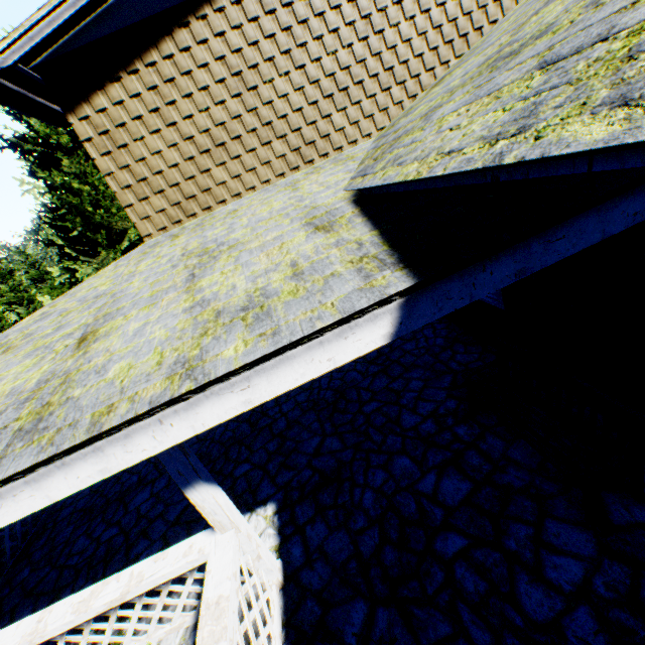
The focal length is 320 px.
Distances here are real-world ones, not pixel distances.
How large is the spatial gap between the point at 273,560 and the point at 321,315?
3264 mm

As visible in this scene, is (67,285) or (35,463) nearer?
(35,463)

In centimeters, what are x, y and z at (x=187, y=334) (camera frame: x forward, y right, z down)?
(257, -107, 9)

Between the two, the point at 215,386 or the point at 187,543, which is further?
the point at 187,543

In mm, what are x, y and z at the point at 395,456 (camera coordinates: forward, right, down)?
(4598, 1042, 1904)

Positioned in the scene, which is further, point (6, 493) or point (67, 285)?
point (67, 285)

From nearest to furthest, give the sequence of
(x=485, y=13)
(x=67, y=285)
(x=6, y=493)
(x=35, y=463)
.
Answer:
(x=35, y=463)
(x=6, y=493)
(x=485, y=13)
(x=67, y=285)

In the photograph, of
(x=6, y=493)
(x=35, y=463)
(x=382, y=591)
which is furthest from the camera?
(x=382, y=591)

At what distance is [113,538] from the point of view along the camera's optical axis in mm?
5402

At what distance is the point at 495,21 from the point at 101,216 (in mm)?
16751

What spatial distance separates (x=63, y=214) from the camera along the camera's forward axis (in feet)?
52.2

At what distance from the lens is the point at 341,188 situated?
434 cm

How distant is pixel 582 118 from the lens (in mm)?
1275

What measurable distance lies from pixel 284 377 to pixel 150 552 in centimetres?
468

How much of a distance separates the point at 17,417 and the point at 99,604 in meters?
2.13

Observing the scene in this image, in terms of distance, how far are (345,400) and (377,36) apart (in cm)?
674

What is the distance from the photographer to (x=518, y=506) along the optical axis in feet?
11.3

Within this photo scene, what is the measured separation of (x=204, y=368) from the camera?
2107 mm

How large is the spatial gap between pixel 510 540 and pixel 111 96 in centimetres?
841

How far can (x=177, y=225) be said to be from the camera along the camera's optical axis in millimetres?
6309

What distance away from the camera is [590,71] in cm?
156

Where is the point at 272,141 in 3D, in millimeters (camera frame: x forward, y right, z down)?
(6137, -949, -3442)

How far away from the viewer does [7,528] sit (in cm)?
591
